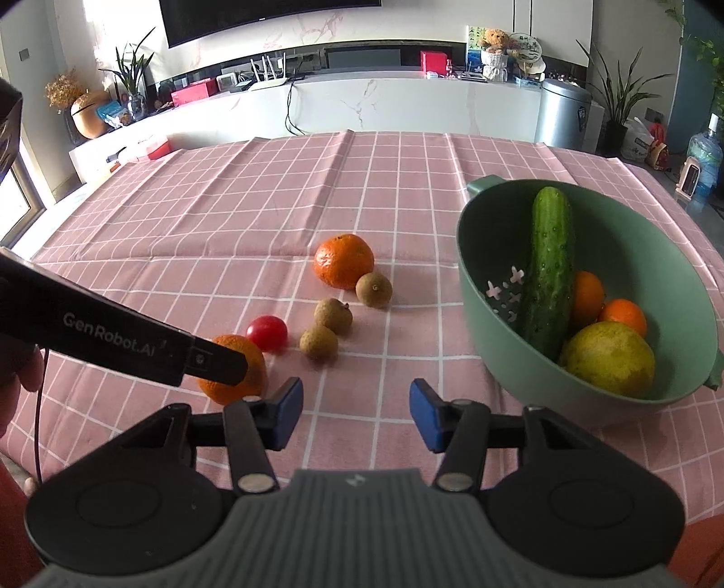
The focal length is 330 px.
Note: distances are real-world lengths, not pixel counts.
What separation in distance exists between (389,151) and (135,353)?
1.481ft

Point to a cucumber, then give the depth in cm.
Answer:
[548,267], 19.5 cm

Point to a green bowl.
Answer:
[470, 253]

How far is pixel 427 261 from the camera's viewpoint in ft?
0.948

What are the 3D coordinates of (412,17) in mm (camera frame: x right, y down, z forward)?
(287, -1482, 1259)

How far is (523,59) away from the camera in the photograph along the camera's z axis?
126.2cm

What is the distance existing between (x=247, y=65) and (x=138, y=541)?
6.939 feet

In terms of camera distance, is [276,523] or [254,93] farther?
[254,93]

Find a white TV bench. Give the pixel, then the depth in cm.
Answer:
(362, 103), 145.4 cm

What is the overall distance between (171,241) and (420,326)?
0.286m

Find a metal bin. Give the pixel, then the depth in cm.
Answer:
(561,113), 112.1 cm

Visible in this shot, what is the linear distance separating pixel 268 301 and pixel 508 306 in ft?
0.635

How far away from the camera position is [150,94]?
159.7 cm

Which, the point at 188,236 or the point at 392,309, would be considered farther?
the point at 188,236

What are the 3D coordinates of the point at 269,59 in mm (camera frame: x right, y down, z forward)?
(-478, -1354, 1462)

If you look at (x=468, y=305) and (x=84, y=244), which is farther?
(x=84, y=244)

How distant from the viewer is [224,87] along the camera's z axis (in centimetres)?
158.6

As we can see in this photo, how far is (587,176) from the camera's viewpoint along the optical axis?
1.325 feet

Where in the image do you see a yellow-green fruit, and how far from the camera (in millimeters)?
[608, 359], 148 millimeters

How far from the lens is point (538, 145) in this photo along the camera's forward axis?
47.6cm

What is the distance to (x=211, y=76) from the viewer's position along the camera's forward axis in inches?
61.73

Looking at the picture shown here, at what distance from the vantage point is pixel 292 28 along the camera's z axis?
52.87 inches
